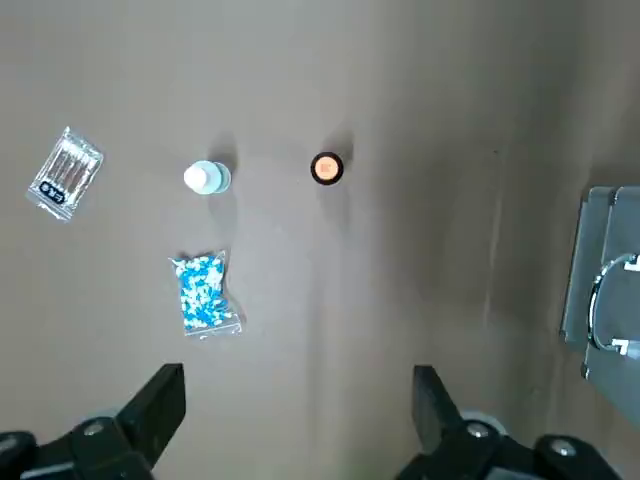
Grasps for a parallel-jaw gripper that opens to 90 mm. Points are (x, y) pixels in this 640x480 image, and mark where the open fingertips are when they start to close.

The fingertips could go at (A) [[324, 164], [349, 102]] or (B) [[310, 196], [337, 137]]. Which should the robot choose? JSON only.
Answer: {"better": "B", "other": "finger_hits_object"}

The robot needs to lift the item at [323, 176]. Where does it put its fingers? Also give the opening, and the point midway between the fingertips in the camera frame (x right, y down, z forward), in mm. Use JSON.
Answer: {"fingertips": [[307, 183], [346, 153]], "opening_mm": 65, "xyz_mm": [7, -105, 531]}

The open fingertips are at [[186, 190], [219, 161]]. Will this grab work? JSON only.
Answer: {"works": true}

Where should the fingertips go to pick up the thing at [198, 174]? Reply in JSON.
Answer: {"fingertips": [[204, 154], [205, 200]]}

